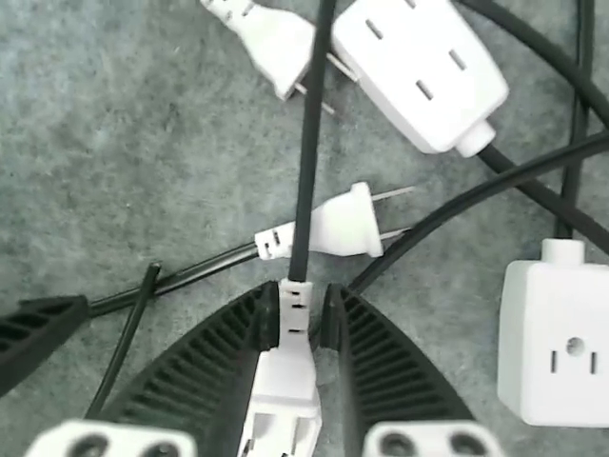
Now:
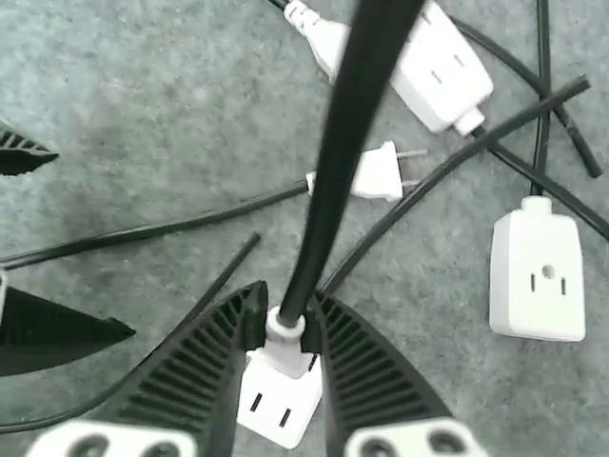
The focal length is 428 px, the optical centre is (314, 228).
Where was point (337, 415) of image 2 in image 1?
on the gripper
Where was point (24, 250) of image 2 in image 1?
out of view
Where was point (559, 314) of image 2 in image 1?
[586, 399]
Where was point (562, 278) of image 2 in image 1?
[593, 352]
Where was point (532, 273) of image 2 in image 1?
[553, 350]
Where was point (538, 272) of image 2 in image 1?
[561, 348]
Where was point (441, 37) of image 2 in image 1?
[428, 27]
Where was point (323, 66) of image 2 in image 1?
[264, 72]
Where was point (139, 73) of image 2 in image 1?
[17, 110]
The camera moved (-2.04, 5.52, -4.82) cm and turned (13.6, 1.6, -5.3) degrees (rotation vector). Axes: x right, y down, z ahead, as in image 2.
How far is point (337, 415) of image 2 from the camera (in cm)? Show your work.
In image 1: it moves with the camera, so can't triangulate
Estimated depth: about 8.4 cm
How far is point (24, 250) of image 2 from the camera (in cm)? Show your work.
In image 1: out of view, so can't triangulate
Estimated depth: about 18.2 cm
